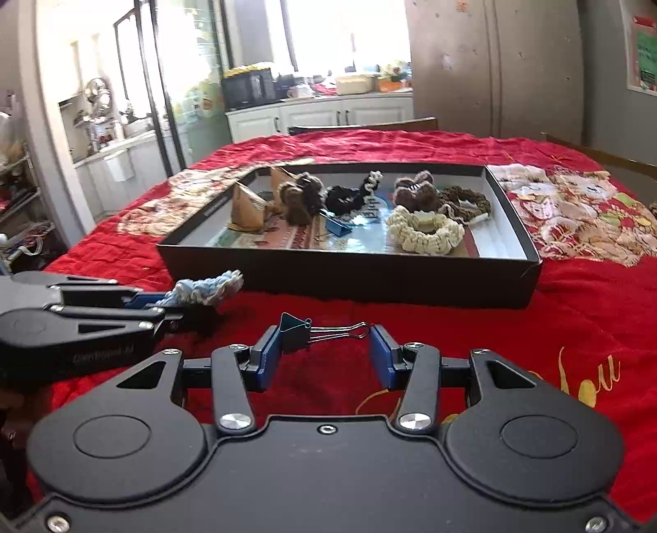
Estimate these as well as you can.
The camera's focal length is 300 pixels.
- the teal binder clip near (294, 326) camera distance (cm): 14
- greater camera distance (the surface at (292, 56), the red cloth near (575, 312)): surface at (292, 56)
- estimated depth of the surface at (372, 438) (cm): 5
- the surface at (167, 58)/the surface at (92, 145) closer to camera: surface at (167, 58)
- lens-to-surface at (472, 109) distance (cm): 123
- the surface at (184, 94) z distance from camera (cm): 181
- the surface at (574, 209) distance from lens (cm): 29
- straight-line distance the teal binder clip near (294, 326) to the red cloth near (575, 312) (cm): 20
